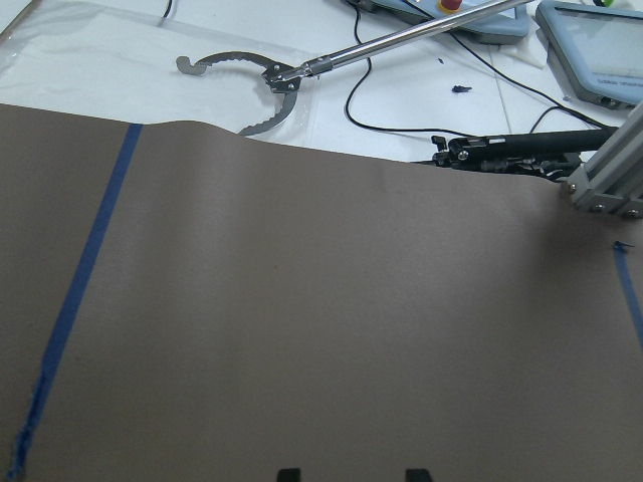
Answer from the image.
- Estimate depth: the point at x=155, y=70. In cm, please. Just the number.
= 54.9
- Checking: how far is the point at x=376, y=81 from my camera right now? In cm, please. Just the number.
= 61.8
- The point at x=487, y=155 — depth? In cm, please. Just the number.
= 49.8
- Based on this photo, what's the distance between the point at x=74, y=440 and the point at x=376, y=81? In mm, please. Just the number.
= 529
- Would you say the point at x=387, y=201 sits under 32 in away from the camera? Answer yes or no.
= yes
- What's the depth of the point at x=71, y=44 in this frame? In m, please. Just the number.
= 0.544
